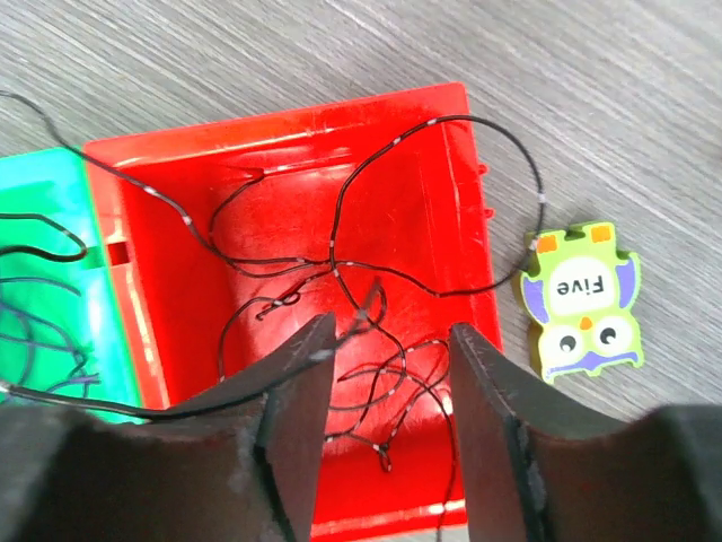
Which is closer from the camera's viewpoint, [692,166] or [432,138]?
[432,138]

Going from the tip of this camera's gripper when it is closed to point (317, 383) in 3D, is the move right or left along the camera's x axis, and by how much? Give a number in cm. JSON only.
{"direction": "left", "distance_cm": 1.9}

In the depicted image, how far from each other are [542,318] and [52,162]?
194mm

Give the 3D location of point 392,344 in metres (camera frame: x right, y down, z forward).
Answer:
(0.015, 0.036, 0.235)

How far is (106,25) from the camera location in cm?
22.8

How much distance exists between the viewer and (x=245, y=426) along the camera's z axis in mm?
69

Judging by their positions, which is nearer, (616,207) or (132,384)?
(132,384)

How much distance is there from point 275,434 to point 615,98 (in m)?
0.221

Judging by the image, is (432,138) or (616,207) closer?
(432,138)

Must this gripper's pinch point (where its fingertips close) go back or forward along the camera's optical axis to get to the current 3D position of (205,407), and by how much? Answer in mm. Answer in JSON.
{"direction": "back", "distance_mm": 68}

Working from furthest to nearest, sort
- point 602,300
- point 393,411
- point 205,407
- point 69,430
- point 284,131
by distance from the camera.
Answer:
point 393,411 > point 602,300 > point 284,131 > point 205,407 > point 69,430

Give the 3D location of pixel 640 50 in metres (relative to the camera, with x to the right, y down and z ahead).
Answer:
(0.130, -0.103, 0.217)

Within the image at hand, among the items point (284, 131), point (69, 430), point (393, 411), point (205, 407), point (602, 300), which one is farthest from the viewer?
point (393, 411)

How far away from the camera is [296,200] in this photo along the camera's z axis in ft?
0.752

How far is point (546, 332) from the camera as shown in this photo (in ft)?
0.709

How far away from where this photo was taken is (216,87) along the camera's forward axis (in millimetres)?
229

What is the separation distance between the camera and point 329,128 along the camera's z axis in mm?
153

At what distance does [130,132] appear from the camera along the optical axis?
0.233 meters

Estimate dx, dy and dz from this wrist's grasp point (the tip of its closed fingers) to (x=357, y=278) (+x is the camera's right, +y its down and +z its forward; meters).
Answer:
(-0.010, -0.014, 0.083)

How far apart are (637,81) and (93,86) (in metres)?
0.252

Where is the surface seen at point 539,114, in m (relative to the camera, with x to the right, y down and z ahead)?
(0.084, -0.073, 0.223)

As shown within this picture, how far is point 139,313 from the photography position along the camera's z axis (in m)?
0.160

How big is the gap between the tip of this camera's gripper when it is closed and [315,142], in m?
0.064

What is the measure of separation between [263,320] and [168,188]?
0.272 ft

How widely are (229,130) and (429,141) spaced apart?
64 mm

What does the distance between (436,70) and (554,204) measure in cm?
8.4

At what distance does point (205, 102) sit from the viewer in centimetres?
23.0
